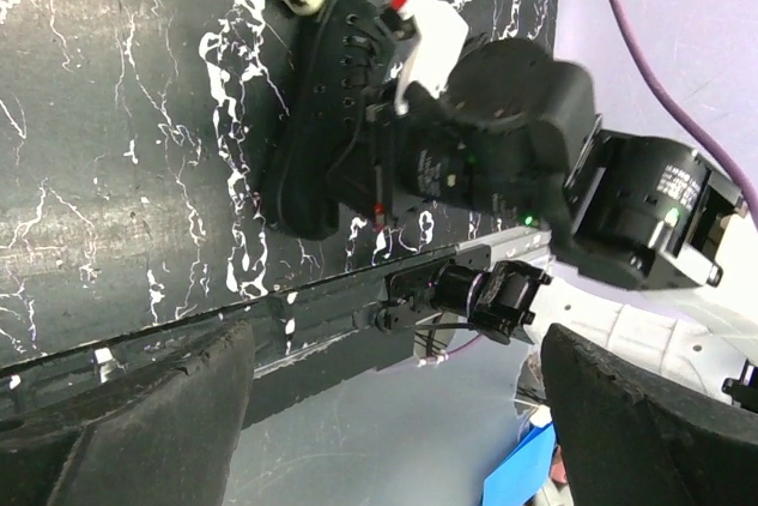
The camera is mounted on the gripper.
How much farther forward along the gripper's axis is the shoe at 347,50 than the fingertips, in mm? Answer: 321 mm.
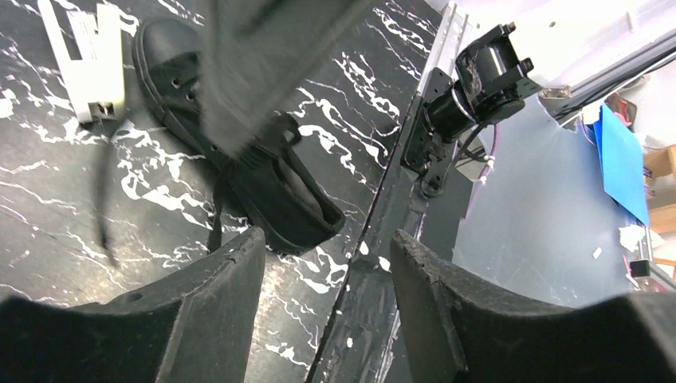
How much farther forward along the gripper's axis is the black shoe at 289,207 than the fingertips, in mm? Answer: 89 mm.
